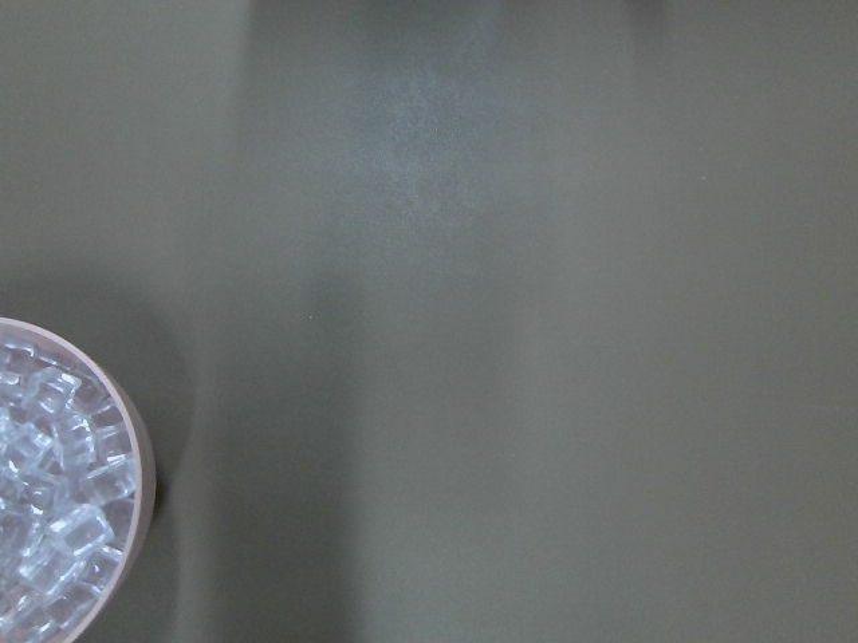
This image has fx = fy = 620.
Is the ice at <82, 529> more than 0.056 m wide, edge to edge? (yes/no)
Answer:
no
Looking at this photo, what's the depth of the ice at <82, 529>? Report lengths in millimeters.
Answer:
351 mm
